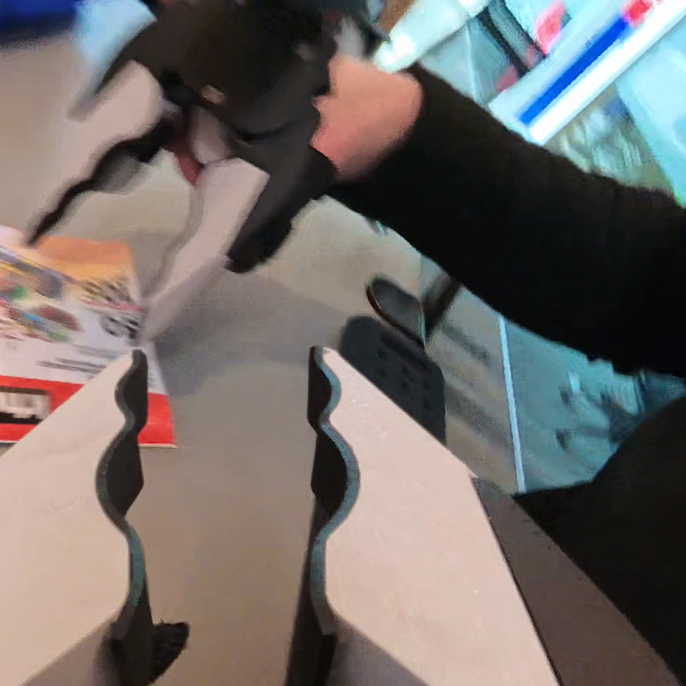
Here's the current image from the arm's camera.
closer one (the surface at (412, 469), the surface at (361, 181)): surface at (412, 469)
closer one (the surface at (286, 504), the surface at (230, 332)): surface at (286, 504)
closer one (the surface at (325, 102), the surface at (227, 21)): surface at (227, 21)
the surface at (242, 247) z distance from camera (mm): 271
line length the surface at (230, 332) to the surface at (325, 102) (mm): 156
